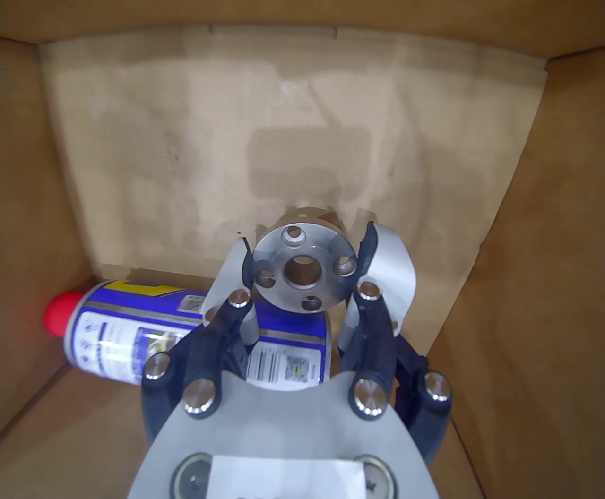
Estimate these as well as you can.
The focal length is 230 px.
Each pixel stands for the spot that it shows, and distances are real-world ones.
The Euclidean distance from point x=401, y=295 to point x=477, y=143 measures 10.1 cm.
From where the picture was taken, point x=472, y=347 is about 14.2 cm away.
The 3D distance between point x=472, y=347 and point x=163, y=358 comes to 17.8 cm.
Looking at point x=477, y=366 and point x=295, y=253, the one further back is point x=477, y=366.
Comparing how far point x=401, y=295 and point x=518, y=183 are from the camera, the farther is point x=518, y=183.
In this image, the depth of point x=163, y=358 is roughly 7.2 cm.
Point x=477, y=143 sits 11.8 cm from the camera.
A straight line from point x=518, y=183 to point x=477, y=366 would be 11.5 cm long.
